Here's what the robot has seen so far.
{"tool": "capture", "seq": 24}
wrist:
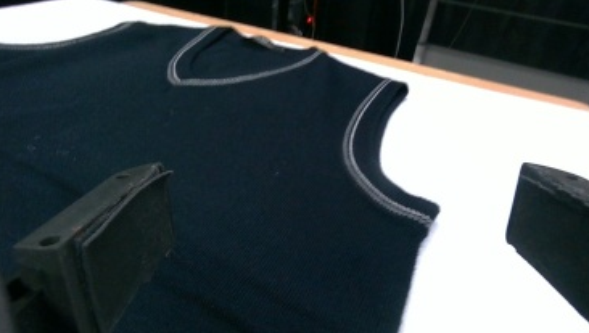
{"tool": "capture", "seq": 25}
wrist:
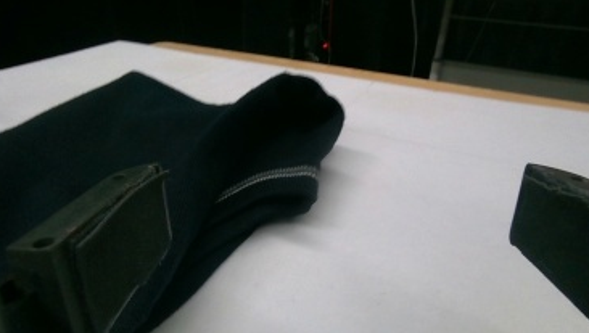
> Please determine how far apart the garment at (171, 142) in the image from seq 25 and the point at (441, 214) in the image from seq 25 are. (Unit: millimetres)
213 millimetres
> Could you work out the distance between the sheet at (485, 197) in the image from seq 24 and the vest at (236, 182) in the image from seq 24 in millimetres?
168 millimetres
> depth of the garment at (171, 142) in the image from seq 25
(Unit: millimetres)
287 millimetres
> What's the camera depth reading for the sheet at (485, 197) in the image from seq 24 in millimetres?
233 millimetres
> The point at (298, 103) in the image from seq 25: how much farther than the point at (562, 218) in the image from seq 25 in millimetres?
186 millimetres
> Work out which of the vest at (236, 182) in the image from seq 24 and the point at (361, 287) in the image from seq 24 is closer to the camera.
The point at (361, 287) in the image from seq 24
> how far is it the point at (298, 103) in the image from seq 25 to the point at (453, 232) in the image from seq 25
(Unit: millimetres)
139 millimetres
